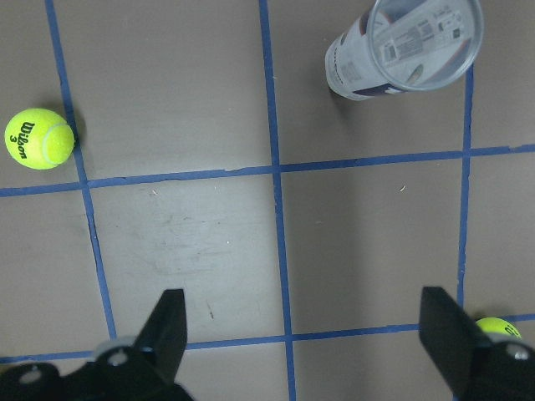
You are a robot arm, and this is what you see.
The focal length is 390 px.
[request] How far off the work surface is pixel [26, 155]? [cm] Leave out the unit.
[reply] 5.8
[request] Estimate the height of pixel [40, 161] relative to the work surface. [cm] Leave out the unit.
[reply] 5.0
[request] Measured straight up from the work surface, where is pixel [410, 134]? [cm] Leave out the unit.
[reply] 0.0
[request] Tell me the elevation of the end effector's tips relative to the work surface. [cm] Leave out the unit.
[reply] 33.6
